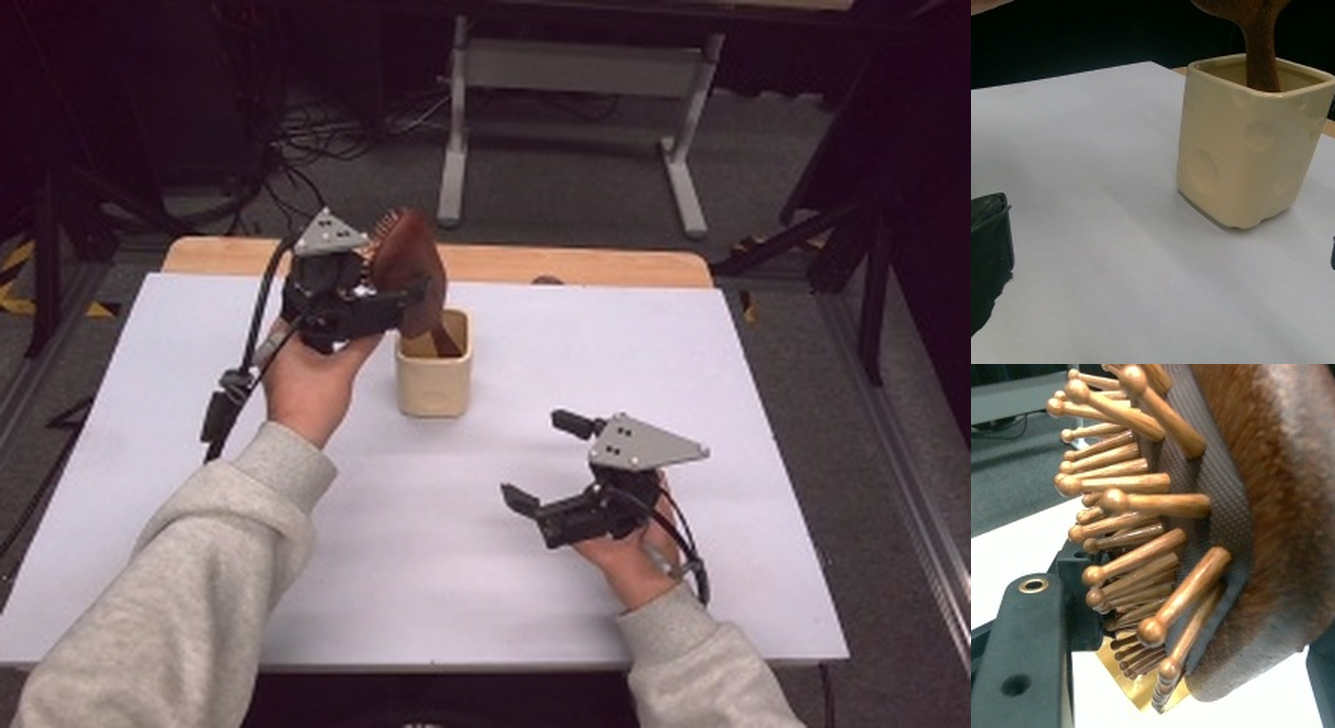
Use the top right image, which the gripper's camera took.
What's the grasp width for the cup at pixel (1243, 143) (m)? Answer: 0.099 meters
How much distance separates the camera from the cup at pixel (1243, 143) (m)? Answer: 0.207 meters
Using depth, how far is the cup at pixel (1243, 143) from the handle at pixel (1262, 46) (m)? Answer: 0.070 meters
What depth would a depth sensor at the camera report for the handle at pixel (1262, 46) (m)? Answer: 0.221 meters
